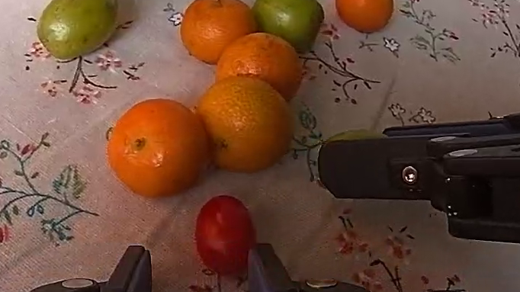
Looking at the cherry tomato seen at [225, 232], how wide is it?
0.8 inches.
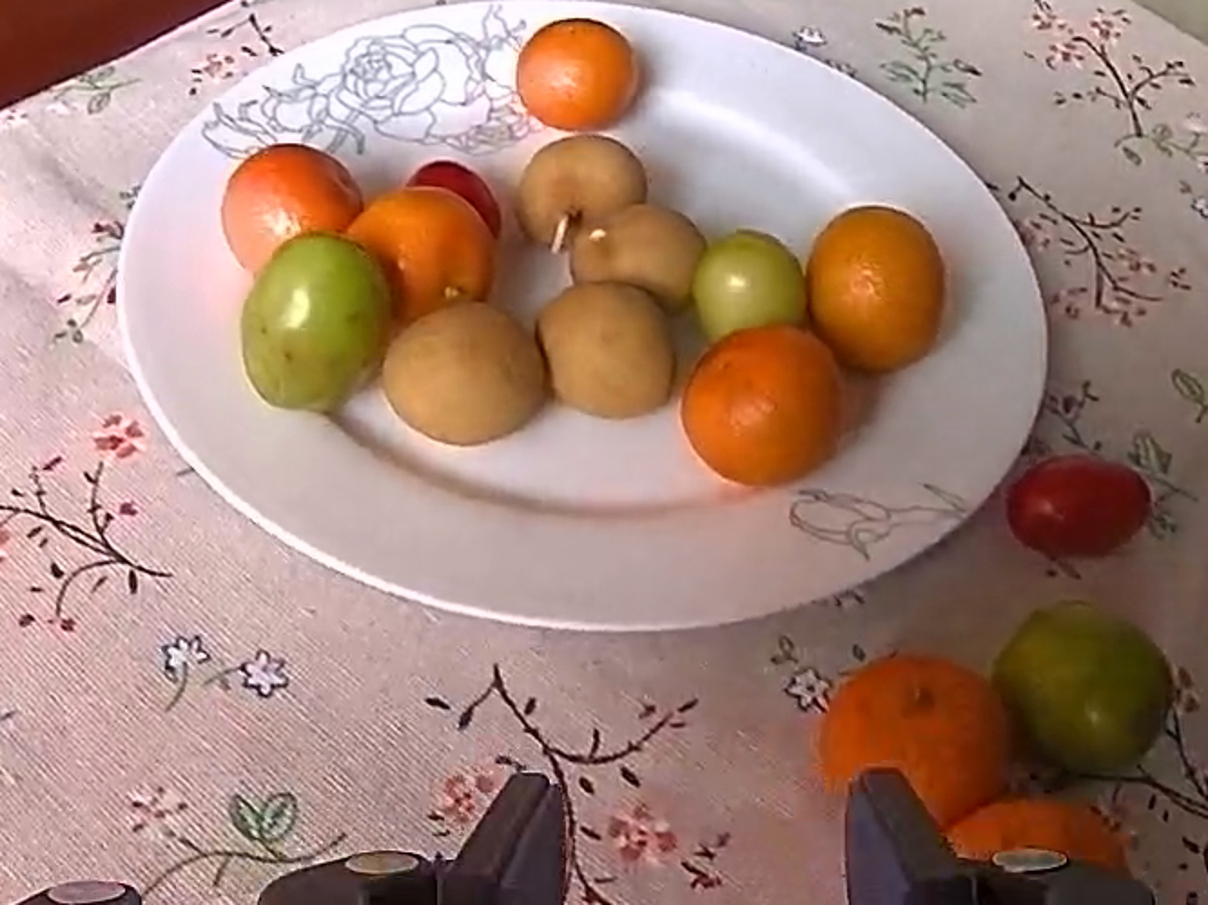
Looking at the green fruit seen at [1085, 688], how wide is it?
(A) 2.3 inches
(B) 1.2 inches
(B)
